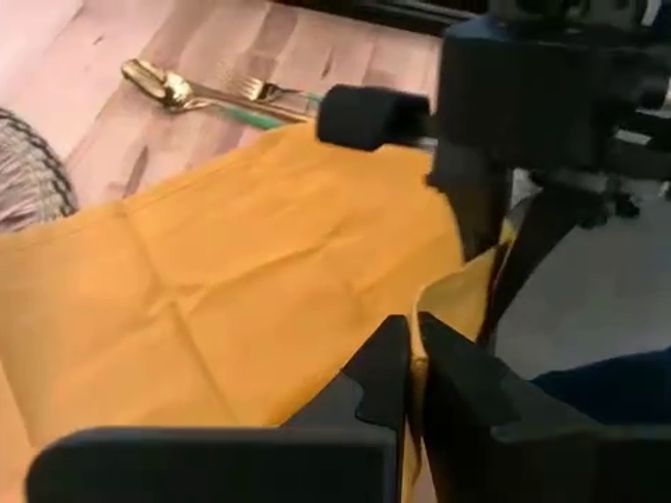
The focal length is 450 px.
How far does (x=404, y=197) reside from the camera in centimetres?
40.9

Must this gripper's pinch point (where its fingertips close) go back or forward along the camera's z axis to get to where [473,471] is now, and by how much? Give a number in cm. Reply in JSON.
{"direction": "back", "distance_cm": 4.6}

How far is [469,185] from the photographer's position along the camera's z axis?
7.51 inches

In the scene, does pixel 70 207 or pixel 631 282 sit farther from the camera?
pixel 631 282

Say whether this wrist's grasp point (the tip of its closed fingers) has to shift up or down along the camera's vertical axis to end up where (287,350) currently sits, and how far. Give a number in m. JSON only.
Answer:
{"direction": "down", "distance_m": 0.052}

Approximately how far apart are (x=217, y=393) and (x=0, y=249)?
0.209 meters

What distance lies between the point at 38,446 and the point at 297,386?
167mm

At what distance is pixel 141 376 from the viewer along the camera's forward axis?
323 mm

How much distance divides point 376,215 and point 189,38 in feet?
0.984

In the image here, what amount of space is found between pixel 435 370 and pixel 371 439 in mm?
48

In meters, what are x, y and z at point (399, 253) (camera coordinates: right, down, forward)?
(0.054, 0.002, 0.380)

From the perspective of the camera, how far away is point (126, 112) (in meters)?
0.448

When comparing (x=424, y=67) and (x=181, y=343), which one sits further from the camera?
(x=424, y=67)

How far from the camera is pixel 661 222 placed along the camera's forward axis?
4.296 ft

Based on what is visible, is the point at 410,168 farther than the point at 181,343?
Yes

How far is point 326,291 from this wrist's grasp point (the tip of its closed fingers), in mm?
254

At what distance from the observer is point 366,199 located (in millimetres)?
407

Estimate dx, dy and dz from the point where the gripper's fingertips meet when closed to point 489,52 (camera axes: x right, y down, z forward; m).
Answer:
(0.033, -0.087, 0.039)

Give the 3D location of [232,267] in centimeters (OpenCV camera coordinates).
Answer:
(-8.1, 1.3, 36.8)

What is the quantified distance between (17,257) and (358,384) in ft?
1.265

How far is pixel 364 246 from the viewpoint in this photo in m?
0.382

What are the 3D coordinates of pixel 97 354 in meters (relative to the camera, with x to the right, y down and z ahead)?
(-0.167, 0.073, 0.329)

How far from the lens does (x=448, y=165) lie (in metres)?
0.193

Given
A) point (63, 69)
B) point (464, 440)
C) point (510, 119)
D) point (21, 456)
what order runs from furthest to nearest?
point (63, 69) > point (21, 456) > point (510, 119) > point (464, 440)

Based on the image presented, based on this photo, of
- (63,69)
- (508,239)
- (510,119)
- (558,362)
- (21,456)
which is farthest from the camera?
(558,362)

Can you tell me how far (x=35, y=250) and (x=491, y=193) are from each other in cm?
34.9

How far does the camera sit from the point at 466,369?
73 millimetres
